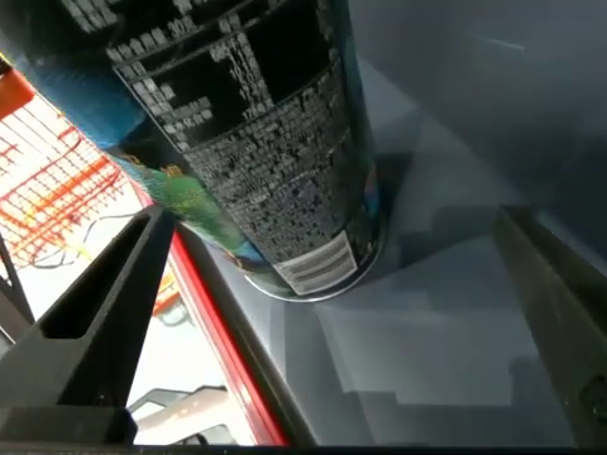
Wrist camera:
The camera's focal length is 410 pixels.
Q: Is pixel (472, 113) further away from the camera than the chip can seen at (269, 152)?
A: Yes.
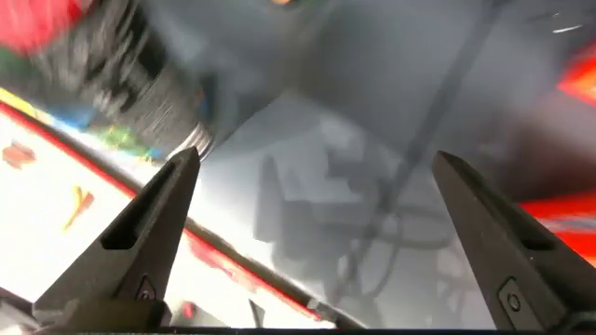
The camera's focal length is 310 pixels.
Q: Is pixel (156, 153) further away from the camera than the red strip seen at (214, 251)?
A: No.
